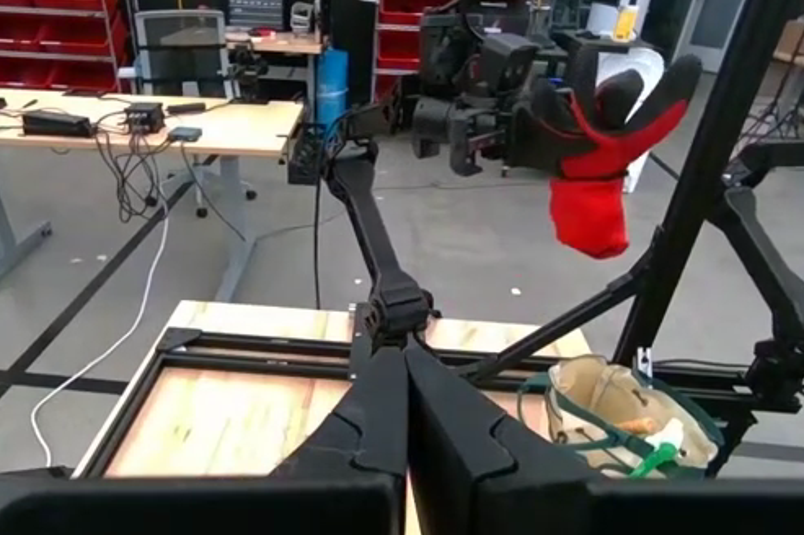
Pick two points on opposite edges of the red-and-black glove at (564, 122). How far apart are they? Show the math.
Physical span ≈ 11.3 cm
Edge pixels: (520, 103), (639, 155)
Span in the image = sqrt((639 - 520)^2 + (155 - 103)^2) = 130 px
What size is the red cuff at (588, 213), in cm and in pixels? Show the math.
Physical span ≈ 6.7 cm
Edge pixels: (588, 181), (588, 255)
Span in the image = 255 - 181 = 74 px
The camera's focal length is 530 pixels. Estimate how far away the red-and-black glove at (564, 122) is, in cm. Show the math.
Depth = focal length * physical span / span in the image = 530 * 11.3 / 130 = 46.1 cm
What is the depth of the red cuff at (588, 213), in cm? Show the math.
Depth = focal length * physical span / span in the image = 530 * 6.7 / 74 = 48.0 cm
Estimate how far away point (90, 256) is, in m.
2.853
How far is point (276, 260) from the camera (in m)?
2.863
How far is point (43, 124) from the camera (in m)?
2.017
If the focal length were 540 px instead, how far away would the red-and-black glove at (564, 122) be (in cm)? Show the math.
Depth = focal length * physical span / span in the image = 540 * 11.3 / 130 = 46.9 cm
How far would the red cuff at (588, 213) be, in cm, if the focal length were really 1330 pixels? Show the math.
Depth = focal length * physical span / span in the image = 1330 * 6.7 / 74 = 120.4 cm
